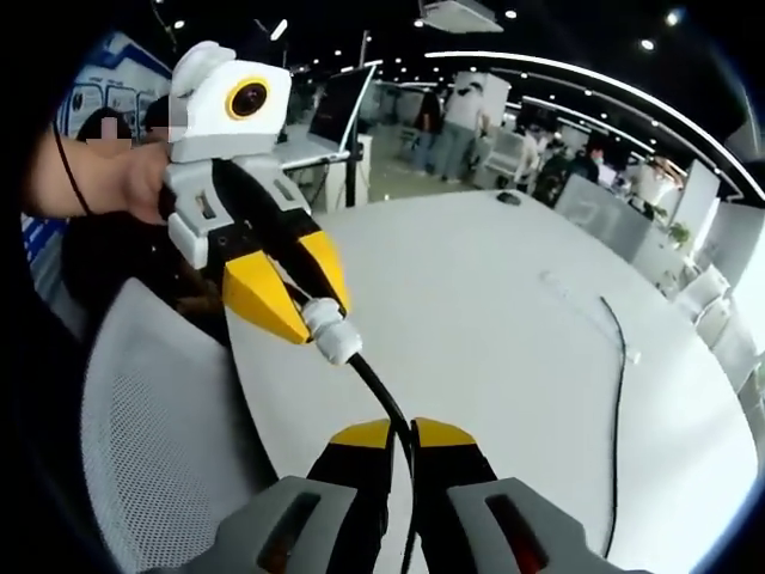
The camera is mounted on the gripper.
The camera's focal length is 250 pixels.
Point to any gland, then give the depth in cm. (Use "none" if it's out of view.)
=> x=331, y=333, 11 cm
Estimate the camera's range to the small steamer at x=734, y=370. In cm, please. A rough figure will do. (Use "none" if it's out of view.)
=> none
